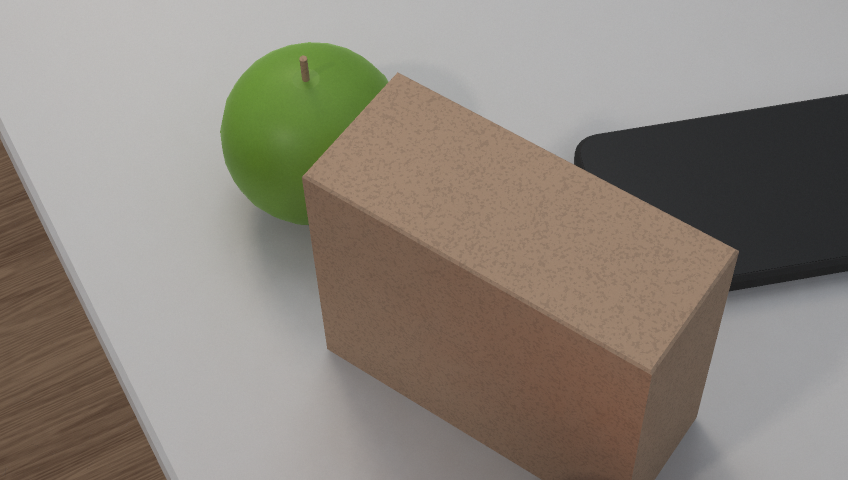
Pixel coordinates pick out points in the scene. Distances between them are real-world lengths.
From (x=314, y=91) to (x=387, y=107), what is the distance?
6.1cm

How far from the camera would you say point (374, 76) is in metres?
0.520

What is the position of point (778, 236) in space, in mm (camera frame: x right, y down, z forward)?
(120, -1, 529)

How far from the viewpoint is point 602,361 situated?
1.347 feet

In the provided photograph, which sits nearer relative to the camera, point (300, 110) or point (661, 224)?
point (661, 224)

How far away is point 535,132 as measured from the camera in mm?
567

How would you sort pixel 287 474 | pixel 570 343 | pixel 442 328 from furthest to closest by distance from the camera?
1. pixel 287 474
2. pixel 442 328
3. pixel 570 343

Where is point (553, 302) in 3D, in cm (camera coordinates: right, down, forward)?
(3.4, 1.6, 41.2)

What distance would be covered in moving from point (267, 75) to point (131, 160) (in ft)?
0.259

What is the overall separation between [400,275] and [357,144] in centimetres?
3.9

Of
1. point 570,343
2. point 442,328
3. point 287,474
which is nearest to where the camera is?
point 570,343

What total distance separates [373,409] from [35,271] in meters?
1.234

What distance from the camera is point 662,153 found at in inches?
21.64

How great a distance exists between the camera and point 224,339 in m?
0.521

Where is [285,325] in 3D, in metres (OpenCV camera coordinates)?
(-0.046, 0.029, 0.523)

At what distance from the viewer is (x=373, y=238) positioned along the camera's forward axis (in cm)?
43.9

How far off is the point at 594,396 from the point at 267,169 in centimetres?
14.2

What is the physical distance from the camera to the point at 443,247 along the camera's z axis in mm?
423

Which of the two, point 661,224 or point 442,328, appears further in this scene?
point 442,328

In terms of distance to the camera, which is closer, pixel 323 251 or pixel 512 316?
pixel 512 316

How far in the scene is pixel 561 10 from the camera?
1.968 ft

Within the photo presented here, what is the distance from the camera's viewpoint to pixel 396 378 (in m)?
0.500

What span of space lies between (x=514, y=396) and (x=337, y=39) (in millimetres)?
192
